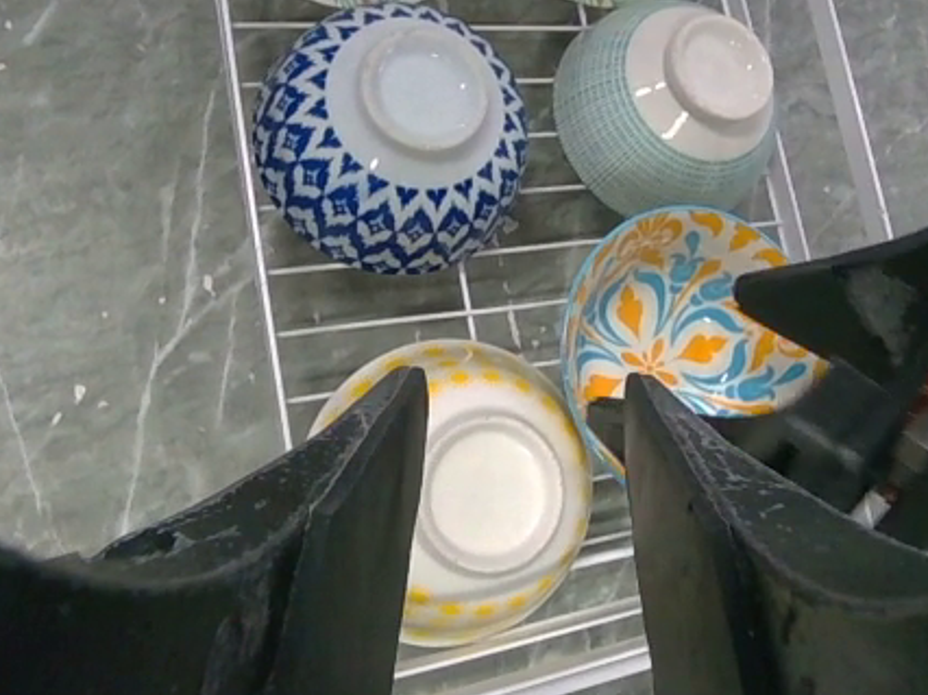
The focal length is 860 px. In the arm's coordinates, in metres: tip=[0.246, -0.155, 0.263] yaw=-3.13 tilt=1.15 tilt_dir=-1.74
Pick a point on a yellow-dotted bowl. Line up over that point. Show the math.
Yellow-dotted bowl: at (506, 471)
Spot straight below the gripper: (335, 452)
Gap right in the picture: about 0.047 m
Gap up in the picture: about -0.010 m
Picture right, in the arm's axes = (cos(yaw), sin(yaw)) = (cos(-3.13), sin(-3.13)) = (-1.000, -0.012)
Picture up, in the arm's axes = (-sin(yaw), cos(yaw)) = (0.012, -1.000)
Move = gap right * picture right + gap up * picture up = 0.047 * (-1.000, -0.012) + (-0.010) * (0.012, -1.000) = (-0.047, 0.009) m
Goal = tip + move = (0.246, -0.155) + (-0.047, 0.009) = (0.199, -0.146) m
Length of the move = sqrt((-0.047)^2 + 0.009^2) = 0.048 m
Lined up before the move (within 0.02 m)? 0.048 >= 0.02, so no
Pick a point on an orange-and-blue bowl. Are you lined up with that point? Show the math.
Orange-and-blue bowl: at (652, 308)
Spot straight below the gripper: (335, 452)
Gap right in the picture: about 0.127 m
Gap up in the picture: about 0.063 m
Picture right, in the arm's axes = (cos(yaw), sin(yaw)) = (cos(-3.13), sin(-3.13)) = (-1.000, -0.012)
Picture up, in the arm's axes = (-sin(yaw), cos(yaw)) = (0.012, -1.000)
Move = gap right * picture right + gap up * picture up = 0.127 * (-1.000, -0.012) + 0.063 * (0.012, -1.000) = (-0.126, -0.065) m
Goal = tip + move = (0.246, -0.155) + (-0.126, -0.065) = (0.120, -0.220) m
Length of the move = sqrt((-0.126)^2 + (-0.065)^2) = 0.142 m
Lined up (within 0.02 m)? 0.142 >= 0.02, so no
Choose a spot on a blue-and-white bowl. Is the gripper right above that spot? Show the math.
Blue-and-white bowl: at (391, 131)
Spot straight below the gripper: (335, 452)
Gap right in the picture: about -0.001 m
Gap up in the picture: about 0.109 m
Picture right, in the arm's axes = (cos(yaw), sin(yaw)) = (cos(-3.13), sin(-3.13)) = (-1.000, -0.012)
Picture up, in the arm's axes = (-sin(yaw), cos(yaw)) = (0.012, -1.000)
Move = gap right * picture right + gap up * picture up = -0.001 * (-1.000, -0.012) + 0.109 * (0.012, -1.000) = (0.002, -0.109) m
Goal = tip + move = (0.246, -0.155) + (0.002, -0.109) = (0.248, -0.264) m
Length of the move = sqrt(0.002^2 + (-0.109)^2) = 0.109 m
Lined up (within 0.02 m)? 0.109 >= 0.02, so no
